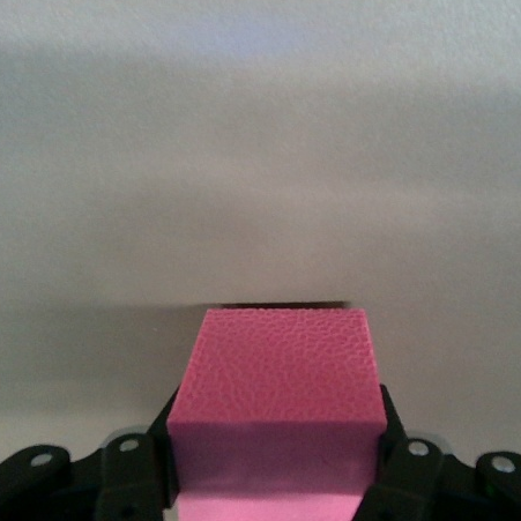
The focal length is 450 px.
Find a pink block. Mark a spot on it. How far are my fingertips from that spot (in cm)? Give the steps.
Where the fingertips would meet: at (283, 418), depth: about 16.4 cm
Pink block: at (276, 422), depth: about 11.8 cm
Ahead = object depth - fingertip depth = 11.8 - 16.4 = -4.6 cm
Right of the fingertips: about 0.1 cm
Down from the fingertips: about -1.7 cm
Distance = sqrt(ahead^2 + right^2 + down^2) = sqrt((-4.6)^2 + 0.1^2 + (-1.7)^2) = 4.9 cm
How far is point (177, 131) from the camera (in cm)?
14.4
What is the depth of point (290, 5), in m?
0.130
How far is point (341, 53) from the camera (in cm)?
13.6
